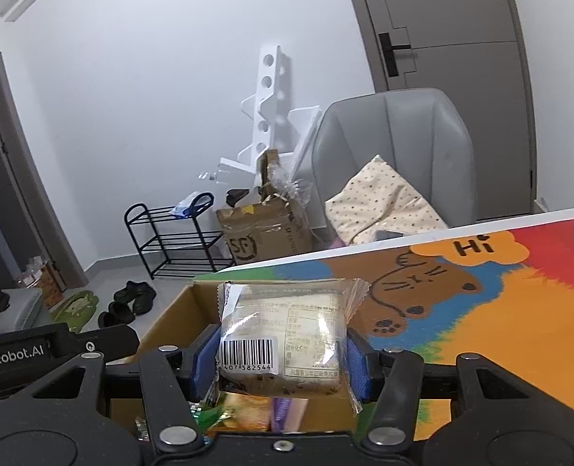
Tell me whether the spot at pixel (171, 105) is closer to the camera than the spot at pixel (568, 133). -> no
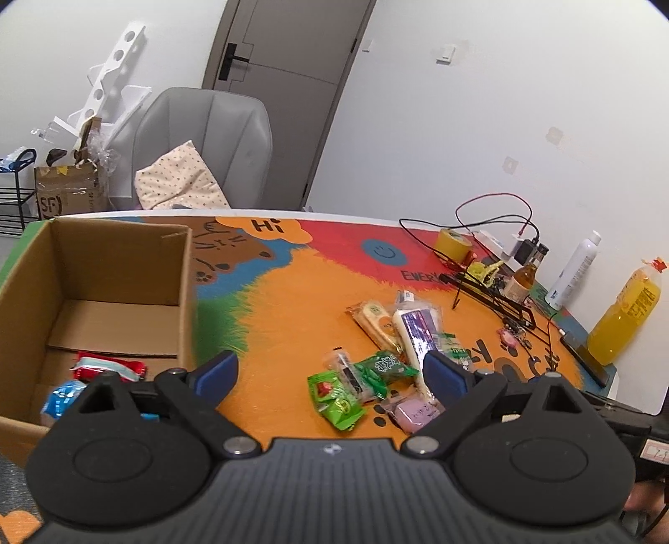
Tell me whether the spot at pixel (381, 291) is closer to the camera than the spot at pixel (423, 280). -> yes
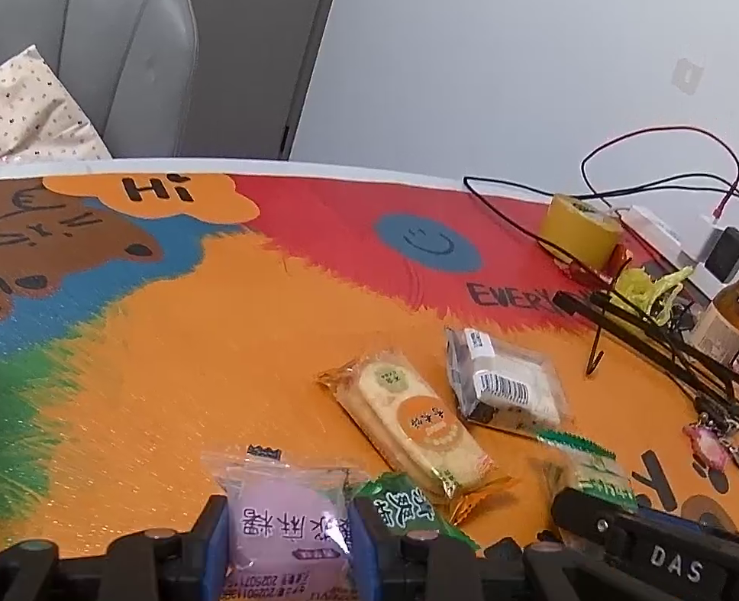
Tell me whether the spot at pixel (75, 402) is closer to the camera than the spot at pixel (295, 522). -> no
